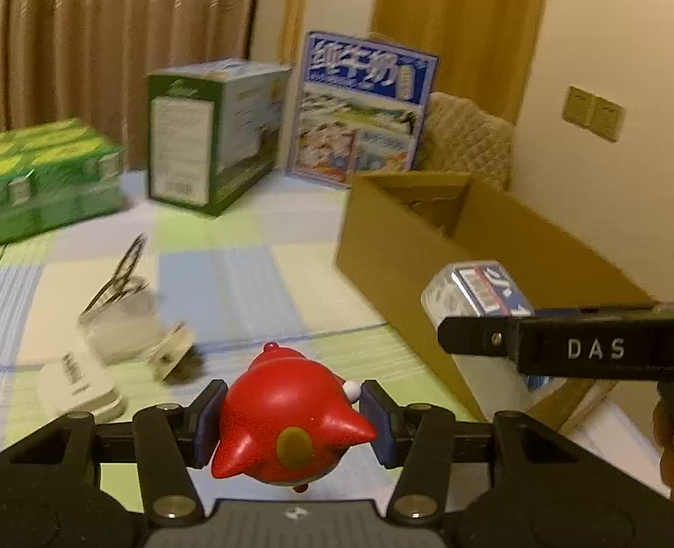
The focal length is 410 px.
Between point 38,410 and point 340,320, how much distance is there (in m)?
0.314

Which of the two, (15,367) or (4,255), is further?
(4,255)

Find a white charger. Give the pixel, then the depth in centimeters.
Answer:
(80, 384), 26.2 centimeters

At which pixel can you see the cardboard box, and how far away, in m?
(417, 245), 0.388 m

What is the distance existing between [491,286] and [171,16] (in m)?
1.421

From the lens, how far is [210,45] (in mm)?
1315

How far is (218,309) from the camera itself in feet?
1.371

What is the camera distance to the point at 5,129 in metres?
1.032

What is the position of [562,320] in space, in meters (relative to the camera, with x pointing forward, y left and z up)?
(0.122, -0.075, -0.015)

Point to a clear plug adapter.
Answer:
(124, 323)

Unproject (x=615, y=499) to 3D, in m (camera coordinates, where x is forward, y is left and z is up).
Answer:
(0.054, -0.052, -0.039)

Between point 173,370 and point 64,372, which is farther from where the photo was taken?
point 173,370

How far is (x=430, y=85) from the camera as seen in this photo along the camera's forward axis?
630 millimetres

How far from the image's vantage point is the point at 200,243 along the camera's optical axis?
515mm

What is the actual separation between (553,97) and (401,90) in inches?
20.89

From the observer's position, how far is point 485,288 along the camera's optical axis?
21.0cm

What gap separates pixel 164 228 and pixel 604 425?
1.984 feet

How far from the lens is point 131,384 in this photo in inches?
12.22

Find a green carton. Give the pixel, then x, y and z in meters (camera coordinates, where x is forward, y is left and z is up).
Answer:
(211, 157), at (0.527, 0.167, 0.159)

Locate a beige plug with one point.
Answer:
(171, 351)

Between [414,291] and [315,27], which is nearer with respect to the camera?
[414,291]

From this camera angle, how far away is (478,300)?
20.1 cm

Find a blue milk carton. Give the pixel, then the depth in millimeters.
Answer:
(361,107), 676 millimeters
